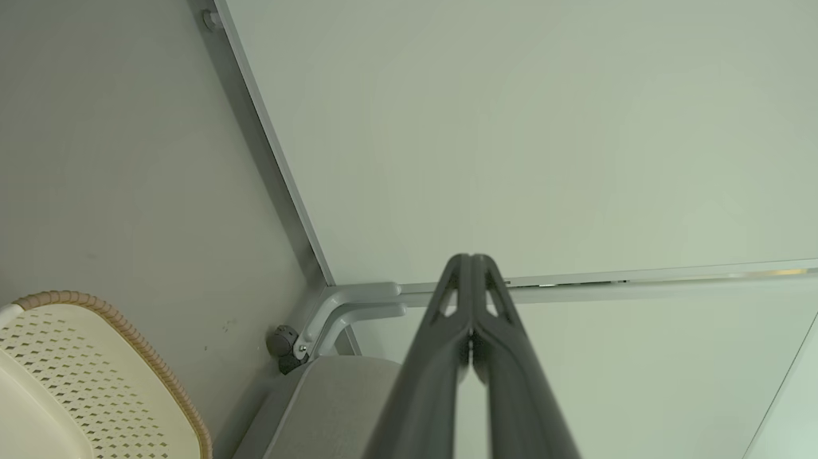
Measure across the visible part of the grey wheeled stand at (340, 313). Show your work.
True span: about 30.5 cm
Endpoints: (269, 351), (398, 284)
Apparent span = sqrt((398 - 269)^2 + (351 - 284)^2) = 145 px
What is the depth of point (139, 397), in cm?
41.0
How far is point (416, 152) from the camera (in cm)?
74.1
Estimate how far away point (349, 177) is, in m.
0.783
